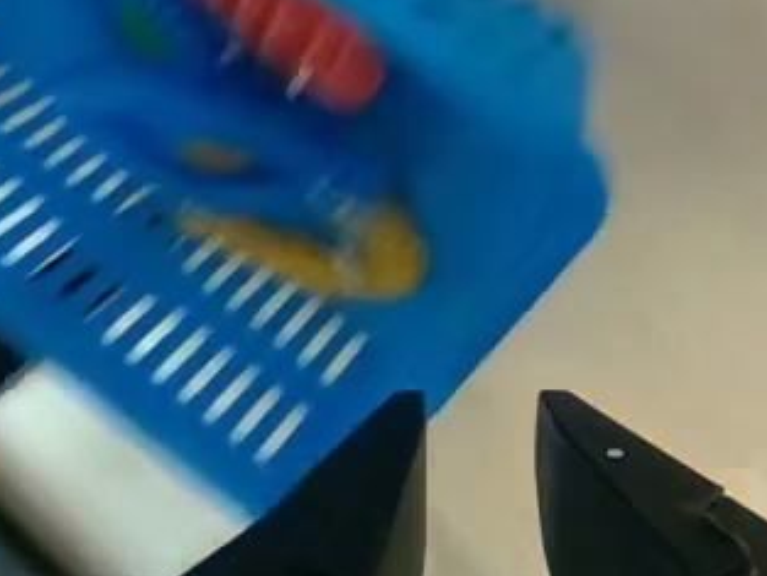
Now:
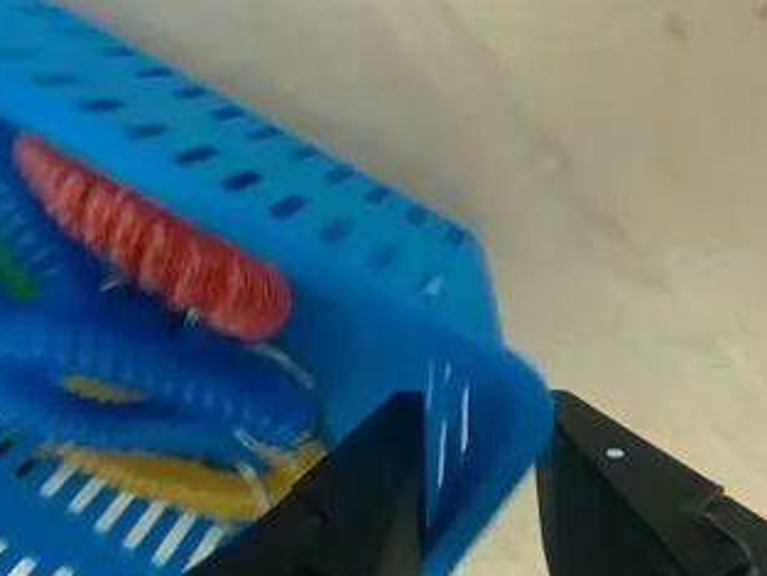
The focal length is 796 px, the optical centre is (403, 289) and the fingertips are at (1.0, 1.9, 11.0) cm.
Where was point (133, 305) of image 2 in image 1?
[248, 76]
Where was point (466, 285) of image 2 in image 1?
[563, 87]
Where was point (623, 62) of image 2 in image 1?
out of view
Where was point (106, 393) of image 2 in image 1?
[218, 160]
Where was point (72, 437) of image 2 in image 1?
[188, 197]
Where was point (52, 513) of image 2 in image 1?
[171, 265]
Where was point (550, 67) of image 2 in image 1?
out of view
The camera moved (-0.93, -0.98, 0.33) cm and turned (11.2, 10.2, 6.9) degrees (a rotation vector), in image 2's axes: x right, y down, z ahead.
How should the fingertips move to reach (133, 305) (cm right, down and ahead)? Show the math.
In image 1: (248, 76)
Lens distortion: small
With the camera's turn undone = (248, 76) rotated by (-11.2, -10.2, -6.9) degrees = (85, 259)
Shift in x = 85 - 133 = -48 px
Pixels from centre = 85 - 403 = -318 px
Depth = (focal length · move right - pixels from centre · move ahead) / shift = (796 · (-0.93) - (-318) · 0.33) / (-48) = (-740.28 - (-104.94)) / (-48) = -635.34 / (-48) = 13.2 cm
Right of the camera = (x - centre x) · depth / focal length = (133 - 403) · 13.2 / 796 = -4.5 cm
Down from the camera = (y - centre y) · depth / focal length = (305 - 289) · 13.2 / 796 = 0.3 cm
Offset = (right, down, depth) - fingertips = (-4.5, 0.3, 13.2) - (1.0, 1.9, 11.0) = (-5.5, -1.6, 2.2) cm
Between the fingers? no
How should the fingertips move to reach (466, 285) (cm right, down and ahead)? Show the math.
In image 1: (563, 87)
Lens distortion: small
With the camera's turn undone = (563, 87) rotated by (-11.2, -10.2, -6.9) degrees = (402, 240)
Shift in x = 402 - 466 = -64 px
Pixels from centre = 402 - 403 = -1 px
Depth = (focal length · move right - pixels from centre · move ahead) / shift = (796 · (-0.93) - (-1) · 0.33) / (-64) = (-740.28 - (-0.33)) / (-64) = -739.95 / (-64) = 11.6 cm
Right of the camera = (x - centre x) · depth / focal length = (466 - 403) · 11.6 / 796 = 0.9 cm
Down from the camera = (y - centre y) · depth / focal length = (285 - 289) · 11.6 / 796 = -0.1 cm
Offset = (right, down, depth) - fingertips = (0.9, -0.1, 11.6) - (1.0, 1.9, 11.0) = (-0.1, -2.0, 0.6) cm
Between the fingers? maybe
